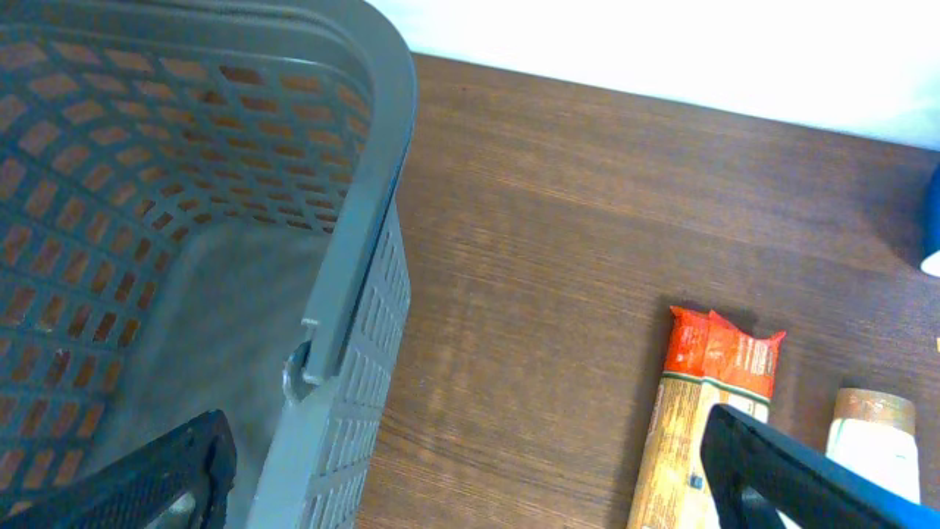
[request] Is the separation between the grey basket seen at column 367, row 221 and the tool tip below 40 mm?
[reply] No
